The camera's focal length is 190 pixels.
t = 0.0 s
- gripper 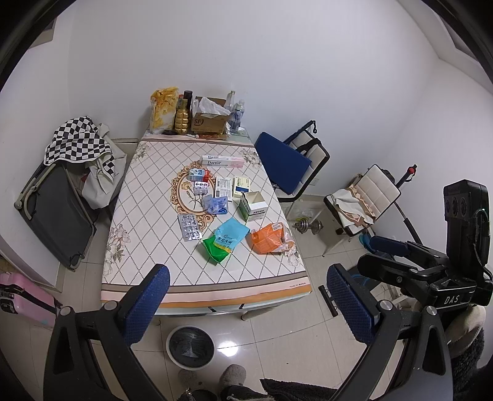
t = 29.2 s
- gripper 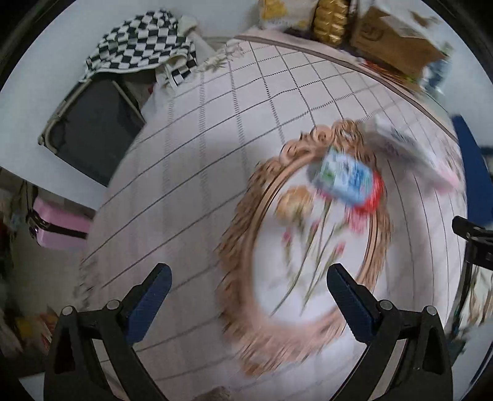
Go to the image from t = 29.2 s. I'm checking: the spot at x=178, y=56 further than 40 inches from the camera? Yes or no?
no

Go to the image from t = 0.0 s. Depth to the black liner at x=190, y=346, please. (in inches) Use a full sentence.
Along the camera's viewing axis, the black liner at x=190, y=346 is 33.5 inches out.

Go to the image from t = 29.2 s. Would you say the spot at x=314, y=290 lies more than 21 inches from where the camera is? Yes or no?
no

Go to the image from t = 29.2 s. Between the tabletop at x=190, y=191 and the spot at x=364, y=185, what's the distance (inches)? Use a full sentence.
distance from the tabletop at x=190, y=191 to the spot at x=364, y=185 is roughly 9.2 inches

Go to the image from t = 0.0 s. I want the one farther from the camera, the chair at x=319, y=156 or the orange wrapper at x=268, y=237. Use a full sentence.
Of the chair at x=319, y=156 and the orange wrapper at x=268, y=237, the camera is farther from the chair.

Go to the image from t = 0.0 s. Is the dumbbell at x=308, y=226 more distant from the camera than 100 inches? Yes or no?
no

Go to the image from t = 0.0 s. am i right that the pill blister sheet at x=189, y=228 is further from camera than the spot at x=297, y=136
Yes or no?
no

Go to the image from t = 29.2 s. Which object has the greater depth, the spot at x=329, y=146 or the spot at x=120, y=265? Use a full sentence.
Of the pair the spot at x=329, y=146 and the spot at x=120, y=265, the one farther out is the spot at x=329, y=146.

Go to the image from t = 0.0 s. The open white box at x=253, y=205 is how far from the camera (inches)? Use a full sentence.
As far as I can tell, the open white box at x=253, y=205 is 26.8 inches from the camera.

